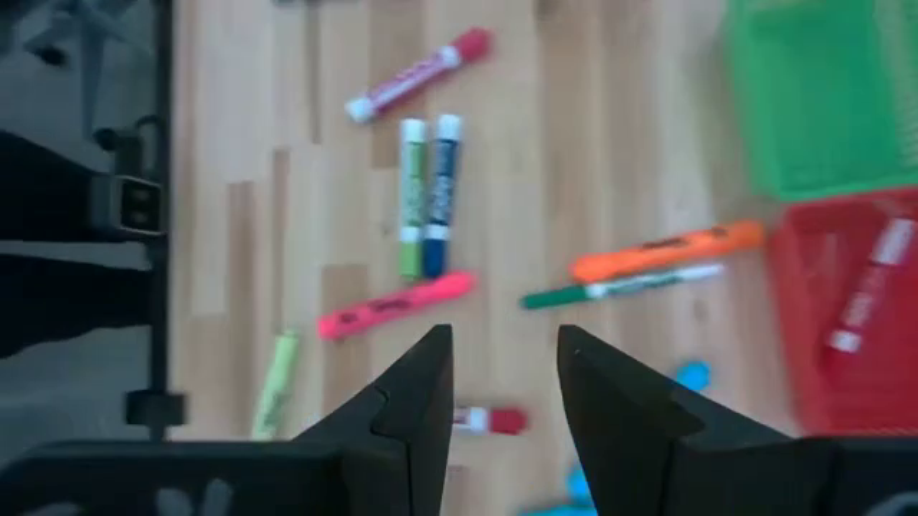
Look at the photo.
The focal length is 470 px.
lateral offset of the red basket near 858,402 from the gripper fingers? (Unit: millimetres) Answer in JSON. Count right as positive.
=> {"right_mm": 239}
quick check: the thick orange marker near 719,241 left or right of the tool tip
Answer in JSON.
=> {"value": "right"}
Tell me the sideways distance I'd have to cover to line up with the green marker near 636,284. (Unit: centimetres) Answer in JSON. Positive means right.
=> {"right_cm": 10.7}
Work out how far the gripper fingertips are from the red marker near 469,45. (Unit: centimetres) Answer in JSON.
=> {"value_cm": 29.6}
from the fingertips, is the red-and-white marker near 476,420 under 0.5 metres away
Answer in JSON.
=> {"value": true}
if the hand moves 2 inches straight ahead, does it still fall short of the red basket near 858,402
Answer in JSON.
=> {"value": true}
